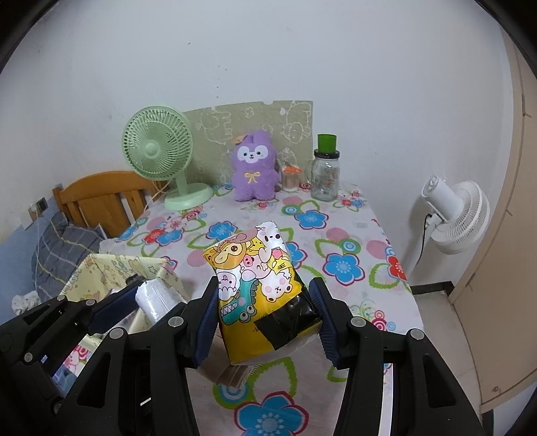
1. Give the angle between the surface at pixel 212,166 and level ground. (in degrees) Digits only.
89
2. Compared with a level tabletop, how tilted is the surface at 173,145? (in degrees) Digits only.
89
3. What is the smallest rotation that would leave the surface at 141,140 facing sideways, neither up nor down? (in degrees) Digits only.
9
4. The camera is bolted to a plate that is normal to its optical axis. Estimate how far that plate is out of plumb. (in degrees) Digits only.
32
